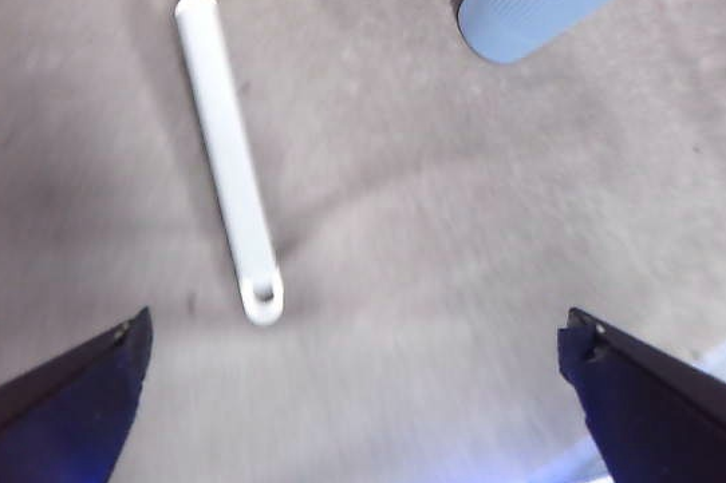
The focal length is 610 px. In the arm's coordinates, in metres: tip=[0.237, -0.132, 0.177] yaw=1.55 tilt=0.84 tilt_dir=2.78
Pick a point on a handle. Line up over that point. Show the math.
Handle: pixel (261, 288)
Going straight down, the gripper lands at: (229, 410)
Offset right in the image ≈ 0.011 m
Offset up in the image ≈ 0.057 m
Image right, in the arm's axes = (cos(yaw), sin(yaw)) = (cos(1.55), sin(1.55)) = (0.021, 1.000)
Image up, in the arm's axes = (-sin(yaw), cos(yaw)) = (-1.000, 0.021)
Move = offset right · image right + offset up · image up = 0.011 · (0.021, 1.000) + 0.057 · (-1.000, 0.021) = (-0.057, 0.012) m
Target = tip + move = (0.237, -0.132) + (-0.057, 0.012) = (0.180, -0.120) m
Distance to move = √((-0.057)² + 0.012²) = 0.058 m
Already lined up (within 0.02 m)? 0.058 ≥ 0.02, so no
